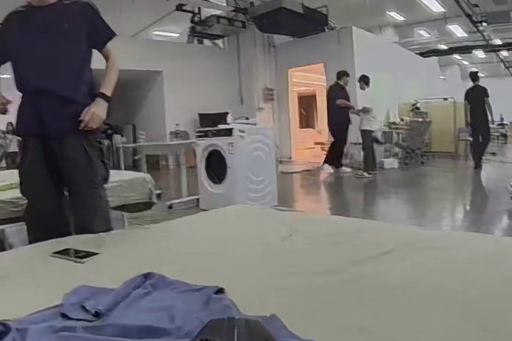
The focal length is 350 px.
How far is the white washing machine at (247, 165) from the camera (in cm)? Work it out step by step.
Real span ≈ 77.3 cm
Edge pixels: (197, 168), (275, 164)
Apparent span = √((275 - 197)² + (168 - 164)²) = 78 px
Distance = focal length × real span / apparent span = 350 × 77.3 / 78 = 346.9 cm
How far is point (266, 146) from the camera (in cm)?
339.9
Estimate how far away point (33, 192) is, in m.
1.266
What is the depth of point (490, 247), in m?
0.780
